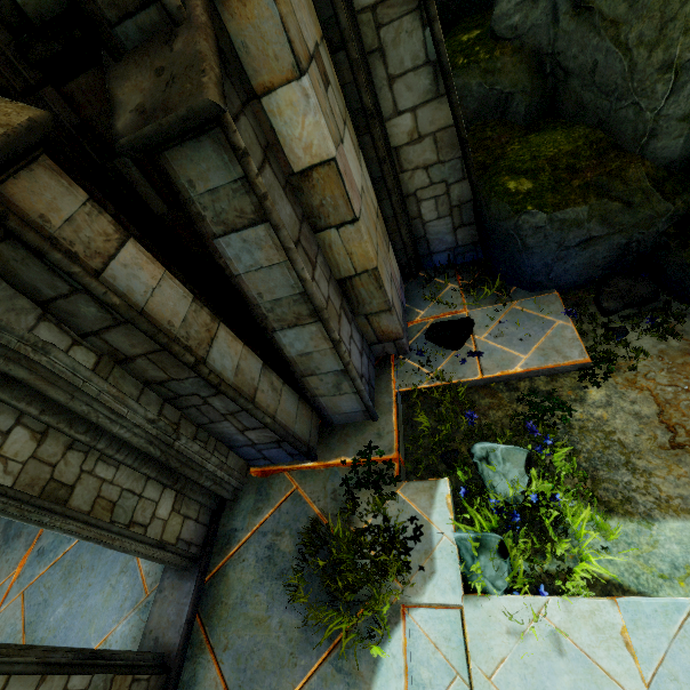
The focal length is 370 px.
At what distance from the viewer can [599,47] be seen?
4.17 meters

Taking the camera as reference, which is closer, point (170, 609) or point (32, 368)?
point (32, 368)

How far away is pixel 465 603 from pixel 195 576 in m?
2.79

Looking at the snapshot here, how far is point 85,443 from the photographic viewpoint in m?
3.10

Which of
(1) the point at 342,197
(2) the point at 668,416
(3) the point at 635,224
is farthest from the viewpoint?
(3) the point at 635,224

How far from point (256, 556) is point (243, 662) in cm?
87

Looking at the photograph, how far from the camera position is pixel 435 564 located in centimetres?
338

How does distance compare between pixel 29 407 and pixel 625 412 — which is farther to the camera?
pixel 625 412

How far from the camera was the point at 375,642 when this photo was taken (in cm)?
318

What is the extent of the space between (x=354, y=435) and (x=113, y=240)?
3230 mm

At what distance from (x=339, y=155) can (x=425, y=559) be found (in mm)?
3807

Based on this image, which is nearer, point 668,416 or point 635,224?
point 668,416

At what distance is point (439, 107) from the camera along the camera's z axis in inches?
170

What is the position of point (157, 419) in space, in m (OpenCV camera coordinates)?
(-1.83, 0.73, 3.51)

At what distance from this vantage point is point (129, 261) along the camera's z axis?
2.82m

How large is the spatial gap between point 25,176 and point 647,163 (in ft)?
19.0

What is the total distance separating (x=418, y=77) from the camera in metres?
4.10

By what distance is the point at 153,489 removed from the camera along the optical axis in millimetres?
3673

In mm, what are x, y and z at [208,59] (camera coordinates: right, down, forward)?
(-839, -1745, 2217)

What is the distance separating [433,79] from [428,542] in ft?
16.1

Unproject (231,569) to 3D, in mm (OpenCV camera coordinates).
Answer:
(-1261, 2481, 4022)

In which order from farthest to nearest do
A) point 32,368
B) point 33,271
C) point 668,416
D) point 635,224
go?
1. point 635,224
2. point 668,416
3. point 32,368
4. point 33,271

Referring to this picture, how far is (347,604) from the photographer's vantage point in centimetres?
343
